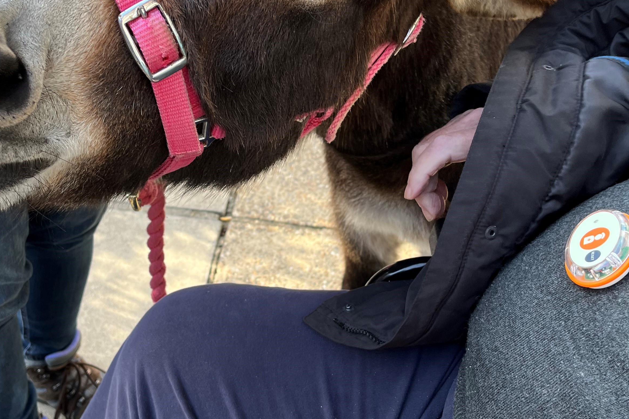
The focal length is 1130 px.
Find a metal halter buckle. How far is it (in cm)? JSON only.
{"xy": [134, 44], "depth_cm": 92.5}
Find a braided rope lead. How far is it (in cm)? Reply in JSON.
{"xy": [155, 236], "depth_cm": 127.0}
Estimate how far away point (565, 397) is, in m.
0.87
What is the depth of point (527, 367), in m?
0.91
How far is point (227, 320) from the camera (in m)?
1.09
